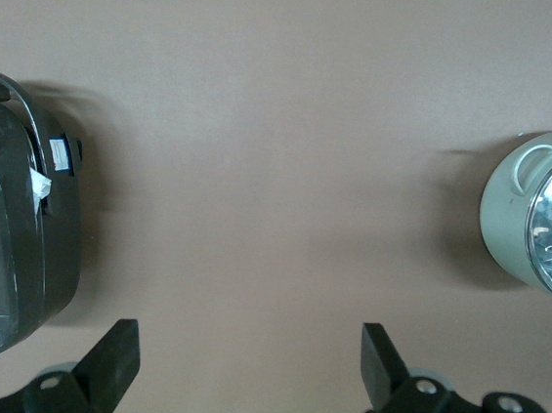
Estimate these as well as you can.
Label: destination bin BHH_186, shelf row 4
<question>I want to know how far the spot at (269, 244) is from the camera. A rough figure will do.</question>
<answer>64 centimetres</answer>
<question>Depth estimate for the big black rice cooker @ (8, 227), please. A rough figure will do.</question>
<answer>45 centimetres</answer>
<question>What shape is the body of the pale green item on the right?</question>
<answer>Its body looks rounded, like a short cylinder or pot.</answer>
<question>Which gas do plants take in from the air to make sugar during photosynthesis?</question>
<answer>Plants take in carbon dioxide.</answer>
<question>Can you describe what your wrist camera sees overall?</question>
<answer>A dark, glossy appliance is cut off by the left edge, and a pale green pot-like item with a clear, shiny top is cut off by the right edge. Between them is a mostly empty, plain beige surface. Two black gripper fingers reach in from the bottom.</answer>
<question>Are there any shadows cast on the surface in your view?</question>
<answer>Yes, soft shadows fall on the surface beside the items at the left and right.</answer>
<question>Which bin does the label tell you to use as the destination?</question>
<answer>The destination bin is BHH_186.</answer>
